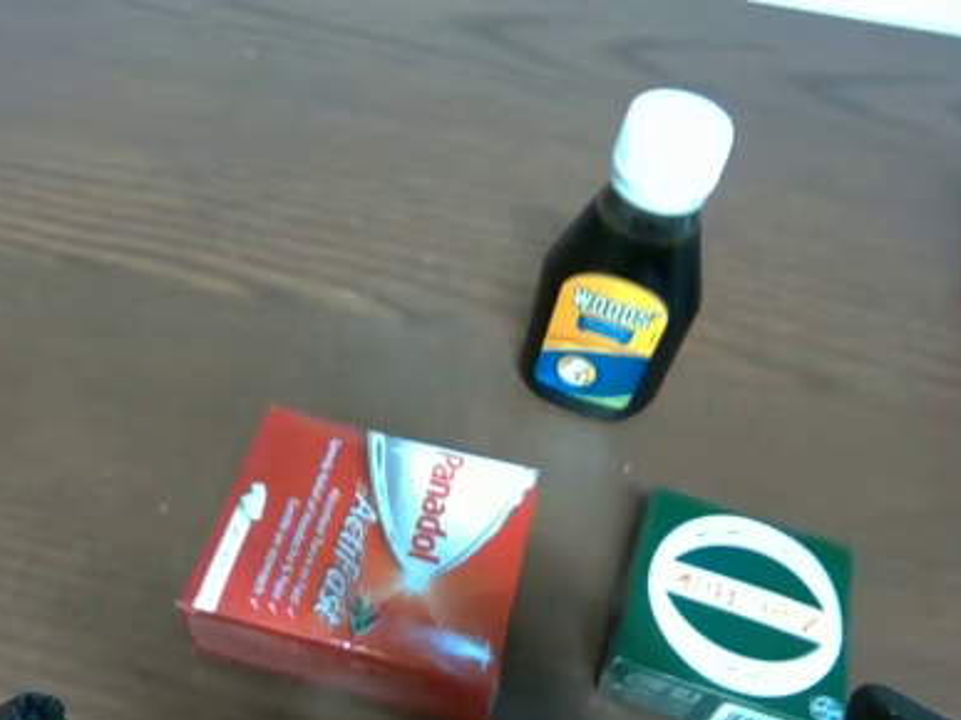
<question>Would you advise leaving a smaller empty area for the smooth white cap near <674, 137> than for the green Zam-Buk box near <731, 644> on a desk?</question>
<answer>yes</answer>
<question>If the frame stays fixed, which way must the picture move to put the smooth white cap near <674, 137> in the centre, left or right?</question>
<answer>left</answer>
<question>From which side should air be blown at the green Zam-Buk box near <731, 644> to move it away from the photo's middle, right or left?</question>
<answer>left</answer>
